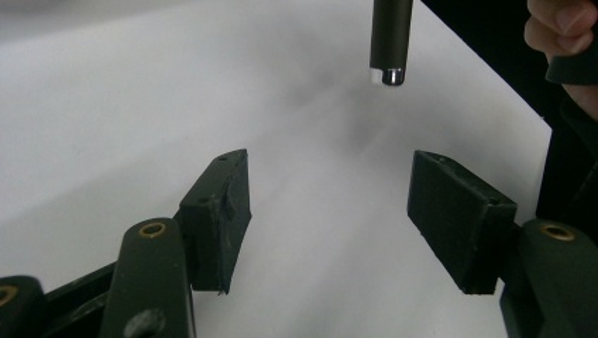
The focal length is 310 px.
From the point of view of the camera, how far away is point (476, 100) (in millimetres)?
313

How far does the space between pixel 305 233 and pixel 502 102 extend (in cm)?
30.7

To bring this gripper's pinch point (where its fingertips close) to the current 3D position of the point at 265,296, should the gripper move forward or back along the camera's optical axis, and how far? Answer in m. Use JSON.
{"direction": "forward", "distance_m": 0.027}

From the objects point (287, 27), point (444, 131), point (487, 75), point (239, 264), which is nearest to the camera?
point (239, 264)

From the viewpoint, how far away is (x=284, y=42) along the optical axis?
22.6 cm

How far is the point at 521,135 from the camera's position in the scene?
1.059 feet

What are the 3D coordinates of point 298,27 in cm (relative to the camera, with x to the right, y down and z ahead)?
(-0.1, -11.2, 24.2)

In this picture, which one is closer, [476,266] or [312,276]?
[476,266]

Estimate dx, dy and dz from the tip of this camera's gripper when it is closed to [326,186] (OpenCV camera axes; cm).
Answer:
(0.6, 0.8, 7.1)

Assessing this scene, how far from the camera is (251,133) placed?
176 mm

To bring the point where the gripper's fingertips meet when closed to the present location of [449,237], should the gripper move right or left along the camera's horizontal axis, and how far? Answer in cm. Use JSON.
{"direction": "right", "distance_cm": 3.2}

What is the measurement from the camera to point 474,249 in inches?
2.92

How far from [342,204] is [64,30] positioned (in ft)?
0.57

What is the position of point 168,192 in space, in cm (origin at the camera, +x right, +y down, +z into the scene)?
(-6.0, 1.1, 14.1)

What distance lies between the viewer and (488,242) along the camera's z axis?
0.07 metres

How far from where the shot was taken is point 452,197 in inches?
3.27

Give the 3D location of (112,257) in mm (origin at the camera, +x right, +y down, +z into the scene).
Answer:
(-74, 35, 120)

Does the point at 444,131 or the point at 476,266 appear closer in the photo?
the point at 476,266

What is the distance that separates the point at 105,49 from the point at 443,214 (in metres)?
0.18

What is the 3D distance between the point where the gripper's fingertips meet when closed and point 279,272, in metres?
0.06

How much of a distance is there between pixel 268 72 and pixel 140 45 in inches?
3.03

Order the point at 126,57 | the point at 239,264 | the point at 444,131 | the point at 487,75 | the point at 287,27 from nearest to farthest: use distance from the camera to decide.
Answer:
the point at 239,264, the point at 126,57, the point at 287,27, the point at 444,131, the point at 487,75

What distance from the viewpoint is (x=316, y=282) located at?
0.501ft

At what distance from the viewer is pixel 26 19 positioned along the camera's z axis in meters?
0.15

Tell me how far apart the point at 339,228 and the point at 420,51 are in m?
0.23

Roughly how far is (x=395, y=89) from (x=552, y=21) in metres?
0.12

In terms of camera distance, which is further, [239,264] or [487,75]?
[487,75]
